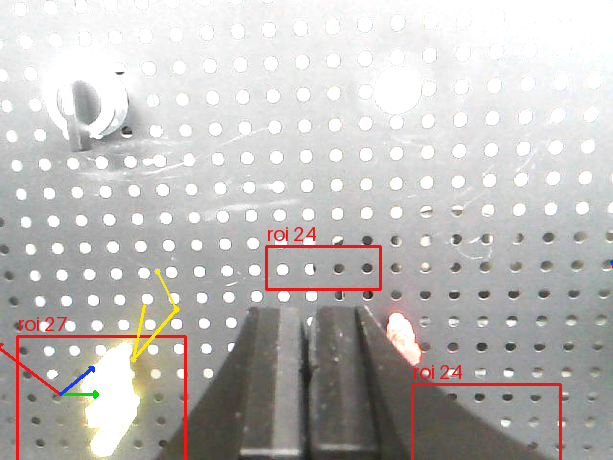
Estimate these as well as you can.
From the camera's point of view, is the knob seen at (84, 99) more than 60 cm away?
no
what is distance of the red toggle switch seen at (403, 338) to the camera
25.2 cm
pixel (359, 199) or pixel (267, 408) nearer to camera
pixel (267, 408)
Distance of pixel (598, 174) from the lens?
25.7 cm
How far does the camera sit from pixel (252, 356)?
9.0 cm
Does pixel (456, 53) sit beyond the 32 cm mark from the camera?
no
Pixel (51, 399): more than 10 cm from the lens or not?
yes
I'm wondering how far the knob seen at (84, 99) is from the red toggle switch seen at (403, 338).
21.0 cm
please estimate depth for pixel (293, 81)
25.5 cm
